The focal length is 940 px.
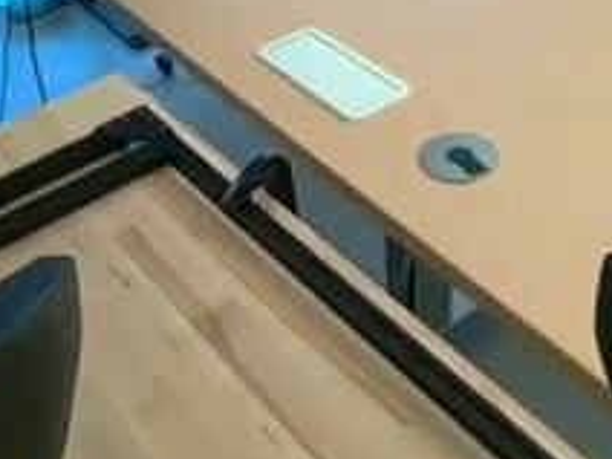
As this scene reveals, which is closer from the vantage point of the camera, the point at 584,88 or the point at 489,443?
the point at 489,443

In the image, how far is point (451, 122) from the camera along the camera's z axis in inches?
37.63

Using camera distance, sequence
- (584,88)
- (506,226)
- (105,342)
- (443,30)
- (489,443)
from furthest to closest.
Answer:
(443,30), (584,88), (506,226), (105,342), (489,443)

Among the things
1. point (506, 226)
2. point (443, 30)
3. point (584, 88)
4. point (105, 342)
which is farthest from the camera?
point (443, 30)

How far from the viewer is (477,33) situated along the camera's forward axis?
107.8cm

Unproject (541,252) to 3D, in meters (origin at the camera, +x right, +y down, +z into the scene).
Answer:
(0.199, 0.018, 0.812)

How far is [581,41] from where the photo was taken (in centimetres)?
104.4

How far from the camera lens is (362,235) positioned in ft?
3.00

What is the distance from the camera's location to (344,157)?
0.93 metres

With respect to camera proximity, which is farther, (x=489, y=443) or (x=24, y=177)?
(x=24, y=177)

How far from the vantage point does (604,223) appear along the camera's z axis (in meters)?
0.83

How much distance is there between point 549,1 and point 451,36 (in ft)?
0.45

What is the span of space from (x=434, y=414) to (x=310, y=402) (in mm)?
91

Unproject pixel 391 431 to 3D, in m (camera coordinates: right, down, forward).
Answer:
(0.060, 0.142, 0.689)

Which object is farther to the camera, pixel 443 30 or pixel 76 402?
pixel 443 30

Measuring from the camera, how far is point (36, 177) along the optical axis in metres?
0.91

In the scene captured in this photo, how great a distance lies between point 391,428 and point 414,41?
52.8cm

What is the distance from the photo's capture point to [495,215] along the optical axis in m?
0.85

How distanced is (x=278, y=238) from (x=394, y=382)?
178 mm

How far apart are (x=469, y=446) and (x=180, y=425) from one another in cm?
20.8

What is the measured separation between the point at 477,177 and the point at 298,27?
0.34 m

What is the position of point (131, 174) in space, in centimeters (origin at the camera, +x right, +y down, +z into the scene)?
(-17.3, -5.5, 91.7)

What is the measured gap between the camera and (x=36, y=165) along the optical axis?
921mm
